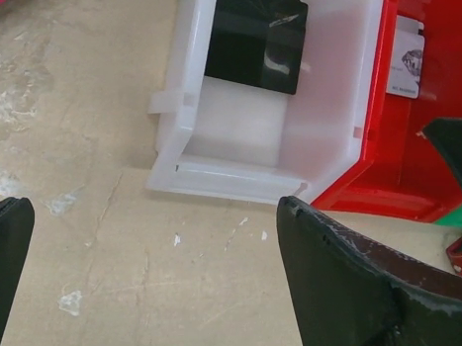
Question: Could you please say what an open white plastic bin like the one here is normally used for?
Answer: It is normally used for storing and organizing small items.

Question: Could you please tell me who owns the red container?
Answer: I'm sorry, but the photo can't show who owns it.

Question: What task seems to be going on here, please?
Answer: It looks like cards are being sorted into or picked out of colored bins, though a single photo can't confirm which.

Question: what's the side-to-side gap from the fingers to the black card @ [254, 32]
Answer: Right 0.067 m

